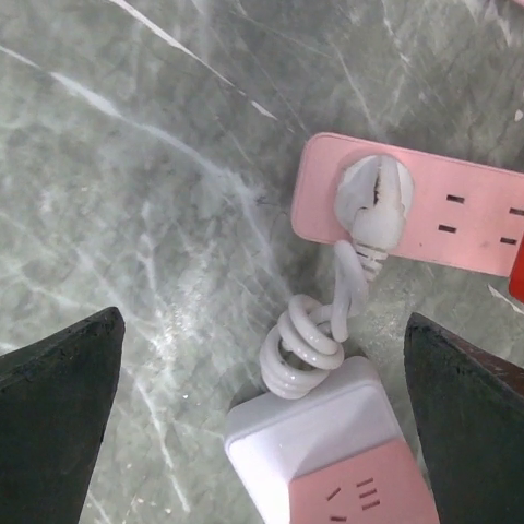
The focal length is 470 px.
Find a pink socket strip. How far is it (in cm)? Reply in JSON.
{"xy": [475, 199], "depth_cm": 19.5}
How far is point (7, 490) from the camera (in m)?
0.086
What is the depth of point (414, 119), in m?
0.213
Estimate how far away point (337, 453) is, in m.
0.214
